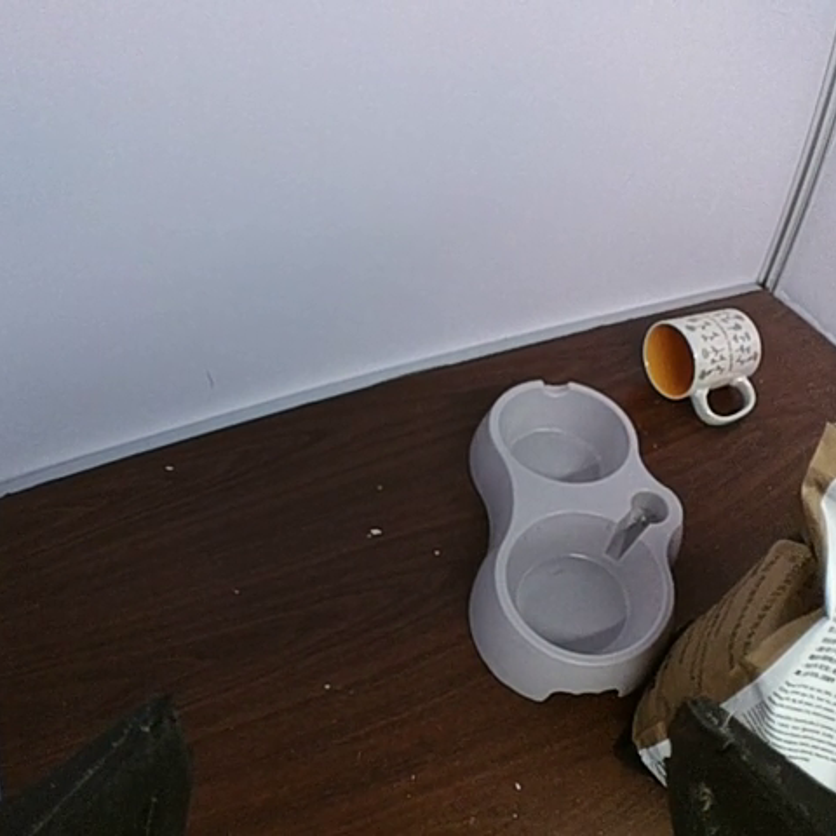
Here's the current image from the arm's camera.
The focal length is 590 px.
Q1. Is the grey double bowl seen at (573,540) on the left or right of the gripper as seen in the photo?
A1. right

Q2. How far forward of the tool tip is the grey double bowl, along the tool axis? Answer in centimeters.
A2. 31.6

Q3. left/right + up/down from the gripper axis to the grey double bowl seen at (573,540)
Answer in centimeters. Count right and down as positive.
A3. 11.6, 17.5

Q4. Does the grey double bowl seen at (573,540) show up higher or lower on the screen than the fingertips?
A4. higher

